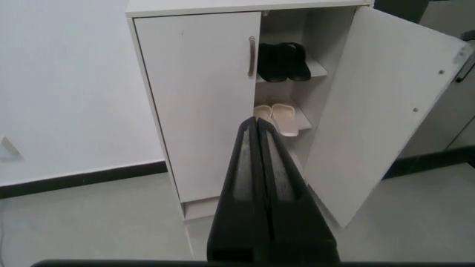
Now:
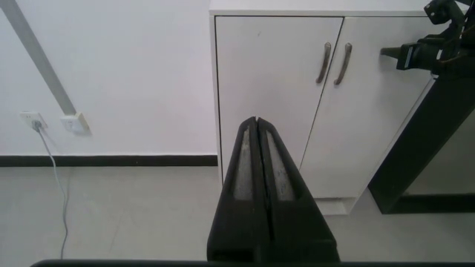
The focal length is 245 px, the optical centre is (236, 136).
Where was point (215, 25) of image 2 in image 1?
[135, 28]
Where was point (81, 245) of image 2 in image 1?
out of view
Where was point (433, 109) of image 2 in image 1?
hidden
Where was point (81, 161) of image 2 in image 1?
[15, 190]
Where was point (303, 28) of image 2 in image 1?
[225, 25]
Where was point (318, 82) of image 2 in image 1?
[250, 75]
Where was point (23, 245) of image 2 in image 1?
out of view
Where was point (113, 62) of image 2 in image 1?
[35, 76]
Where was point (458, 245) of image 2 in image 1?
[396, 208]
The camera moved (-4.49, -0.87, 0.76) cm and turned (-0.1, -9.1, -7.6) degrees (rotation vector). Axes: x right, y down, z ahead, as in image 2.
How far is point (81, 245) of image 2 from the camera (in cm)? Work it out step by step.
Match in image 1: out of view, so can't triangulate
Estimated depth ≈ 90.0 cm
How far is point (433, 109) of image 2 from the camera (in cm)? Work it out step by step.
Match in image 1: hidden, so can't triangulate
Estimated depth ≈ 73.0 cm
